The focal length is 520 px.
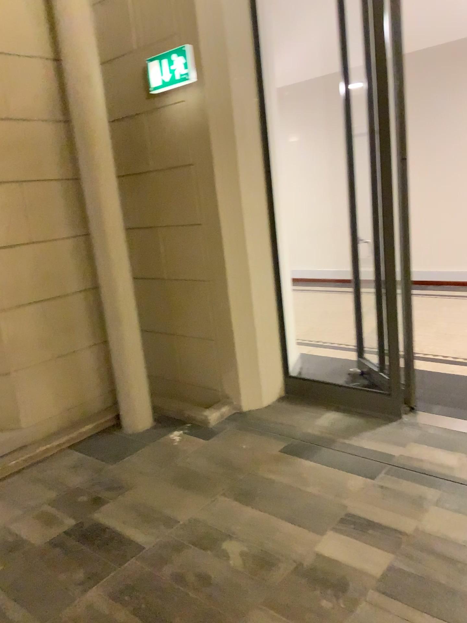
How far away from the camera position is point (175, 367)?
155 inches

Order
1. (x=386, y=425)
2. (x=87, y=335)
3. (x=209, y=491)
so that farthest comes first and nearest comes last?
(x=87, y=335) → (x=386, y=425) → (x=209, y=491)

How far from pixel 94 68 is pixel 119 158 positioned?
33.5 inches

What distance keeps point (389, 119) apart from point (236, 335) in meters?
1.63

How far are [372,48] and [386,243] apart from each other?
1079mm

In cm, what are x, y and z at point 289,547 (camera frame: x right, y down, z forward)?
(24, 102, 217)

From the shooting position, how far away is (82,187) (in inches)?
134

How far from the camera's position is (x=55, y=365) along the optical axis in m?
3.62

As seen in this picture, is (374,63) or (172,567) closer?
(172,567)

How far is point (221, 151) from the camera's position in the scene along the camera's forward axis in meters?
3.27

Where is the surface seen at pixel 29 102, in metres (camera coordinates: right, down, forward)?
(-1.31, -1.31, 3.34)

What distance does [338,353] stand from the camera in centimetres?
470

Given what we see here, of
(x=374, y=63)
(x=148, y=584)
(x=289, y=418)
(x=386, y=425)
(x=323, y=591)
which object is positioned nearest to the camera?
(x=323, y=591)

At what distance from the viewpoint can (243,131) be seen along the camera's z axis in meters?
3.34

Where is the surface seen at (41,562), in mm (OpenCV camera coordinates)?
(-828, 1115, 2246)

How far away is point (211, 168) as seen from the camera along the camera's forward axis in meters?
3.27

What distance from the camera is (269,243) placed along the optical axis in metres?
3.64

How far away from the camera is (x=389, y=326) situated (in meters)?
3.19

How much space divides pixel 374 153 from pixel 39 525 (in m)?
2.69

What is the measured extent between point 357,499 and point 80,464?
1611 mm

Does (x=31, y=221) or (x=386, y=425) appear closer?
(x=386, y=425)

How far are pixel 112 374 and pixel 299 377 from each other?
1367 millimetres
